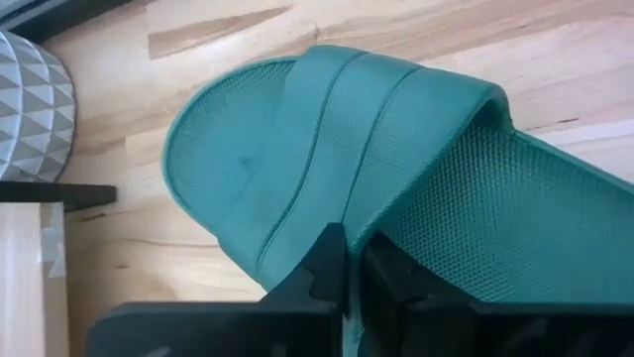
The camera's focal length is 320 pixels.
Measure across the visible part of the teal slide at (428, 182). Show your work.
True size ≈ 15.5 cm
Opposite edges: (203, 225), (569, 156)
Size in pixels = √((569 - 203)² + (225 - 156)²) = 372 px
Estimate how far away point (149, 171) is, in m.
0.208
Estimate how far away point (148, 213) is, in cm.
20.7
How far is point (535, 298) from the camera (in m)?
0.114
